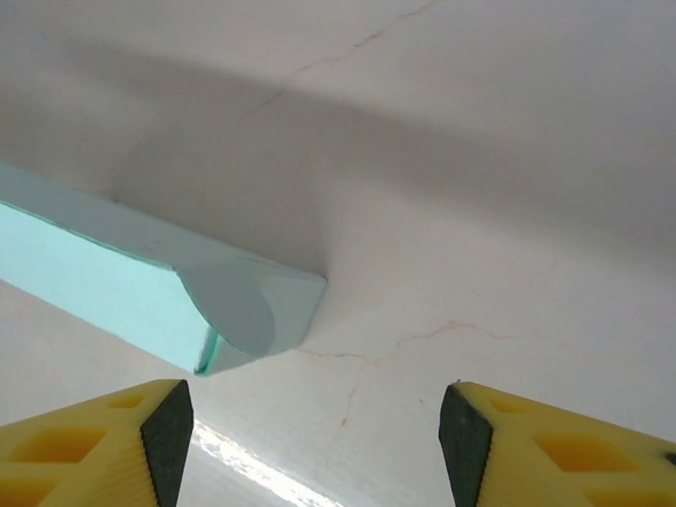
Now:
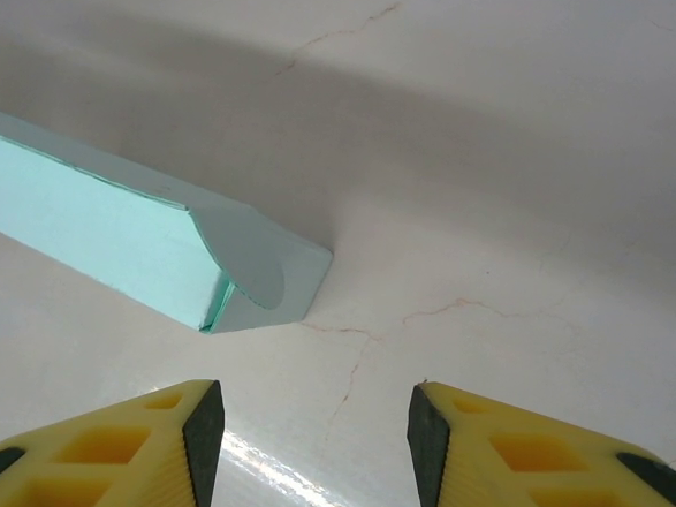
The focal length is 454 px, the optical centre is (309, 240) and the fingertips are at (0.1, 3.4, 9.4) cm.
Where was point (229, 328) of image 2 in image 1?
[224, 368]
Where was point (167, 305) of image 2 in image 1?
[163, 349]
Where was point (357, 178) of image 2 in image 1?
[348, 205]
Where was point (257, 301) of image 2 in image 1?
[246, 351]
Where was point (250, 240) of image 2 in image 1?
[238, 292]
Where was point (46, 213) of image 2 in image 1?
[41, 265]
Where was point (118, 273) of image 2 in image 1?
[113, 322]
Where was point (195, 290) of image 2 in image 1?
[188, 334]
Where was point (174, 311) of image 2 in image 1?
[170, 355]
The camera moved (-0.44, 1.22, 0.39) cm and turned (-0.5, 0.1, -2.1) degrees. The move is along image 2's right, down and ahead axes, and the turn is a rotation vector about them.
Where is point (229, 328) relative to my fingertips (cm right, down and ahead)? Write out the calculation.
In image 1: (224, 368)
Lens distortion: small
Corrected for the turn = (224, 368) rotated by (0.5, -0.1, 2.1) degrees = (219, 361)
Shift in y = 361 − 328 = 33 px
Pixels from centre = 361 − 240 = 121 px
Depth = (focal length × move down − pixels from centre × move ahead) ÷ shift = (454 × 1.22 − 121 × 0.39) ÷ 33 = (553.88 − 47.19) ÷ 33 = 506.69 ÷ 33 = 15.4 cm
Right of the camera = (x − centre x) × depth ÷ focal length = (229 − 309) × 15.4 ÷ 454 = -2.7 cm
Down from the camera = (y − centre y) × depth ÷ focal length = (328 − 240) × 15.4 ÷ 454 = 3.0 cm
Offset = (right, down, depth) − fingertips = (-2.7, 3.0, 15.4) − (0.1, 3.4, 9.4) = (-2.8, -0.4, 6.0) cm
Would the fingertips close on that exact spot? no
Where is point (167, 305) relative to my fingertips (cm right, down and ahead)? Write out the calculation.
In image 1: (163, 349)
Lens distortion: small
Corrected for the turn = (163, 349) rotated by (0.5, -0.1, 2.1) degrees = (159, 339)
Shift in y = 339 − 305 = 34 px
Pixels from centre = 339 − 240 = 99 px
Depth = (focal length × move down − pixels from centre × move ahead) ÷ shift = (454 × 1.22 − 99 × 0.39) ÷ 34 = (553.88 − 38.61) ÷ 34 = 515.27 ÷ 34 = 15.2 cm
Right of the camera = (x − centre x) × depth ÷ focal length = (167 − 309) × 15.2 ÷ 454 = -4.8 cm
Down from the camera = (y − centre y) × depth ÷ focal length = (305 − 240) × 15.2 ÷ 454 = 2.2 cm
Offset = (right, down, depth) − fingertips = (-4.8, 2.2, 15.2) − (0.1, 3.4, 9.4) = (-4.9, -1.2, 5.8) cm
Would the fingertips close on that exact spot? no
